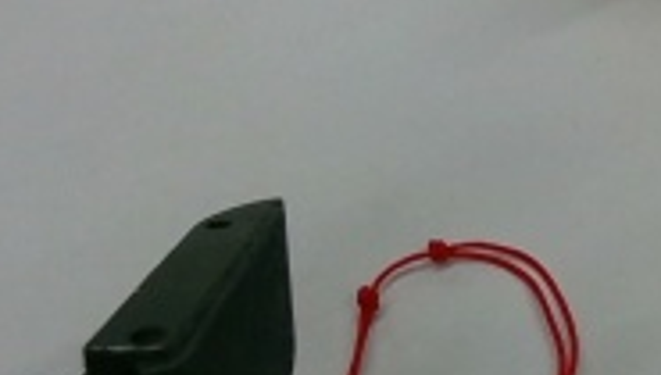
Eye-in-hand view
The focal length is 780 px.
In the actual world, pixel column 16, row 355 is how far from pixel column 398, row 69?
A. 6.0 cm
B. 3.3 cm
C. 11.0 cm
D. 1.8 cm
C
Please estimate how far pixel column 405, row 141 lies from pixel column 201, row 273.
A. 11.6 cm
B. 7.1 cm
A
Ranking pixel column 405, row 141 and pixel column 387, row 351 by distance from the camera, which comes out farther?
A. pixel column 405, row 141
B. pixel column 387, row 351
A
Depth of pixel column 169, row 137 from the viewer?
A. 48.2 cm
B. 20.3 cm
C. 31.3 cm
B
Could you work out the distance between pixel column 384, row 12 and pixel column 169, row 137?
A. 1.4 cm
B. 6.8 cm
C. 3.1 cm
B
